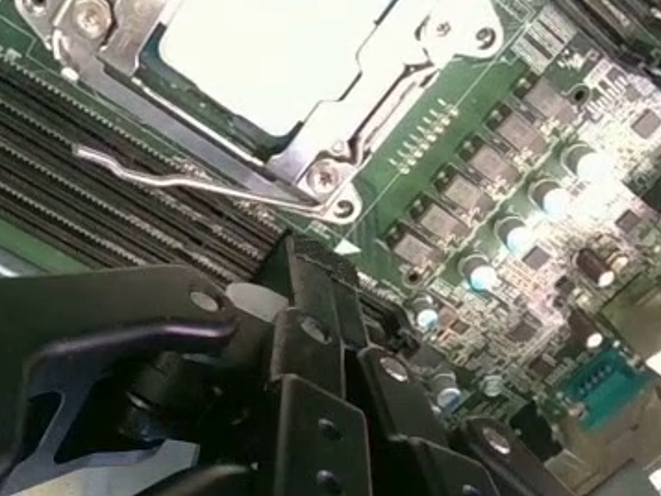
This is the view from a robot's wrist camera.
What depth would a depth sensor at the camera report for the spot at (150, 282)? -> The camera sees the spot at (150, 282) at a depth of 11.0 cm.
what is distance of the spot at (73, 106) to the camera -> The camera depth at the spot at (73, 106) is 18.3 cm.
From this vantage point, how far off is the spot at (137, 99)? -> The image puts the spot at (137, 99) at a depth of 18.5 cm.
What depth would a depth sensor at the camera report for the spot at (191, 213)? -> The camera sees the spot at (191, 213) at a depth of 20.3 cm.
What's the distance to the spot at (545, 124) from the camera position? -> The image puts the spot at (545, 124) at a depth of 20.9 cm.
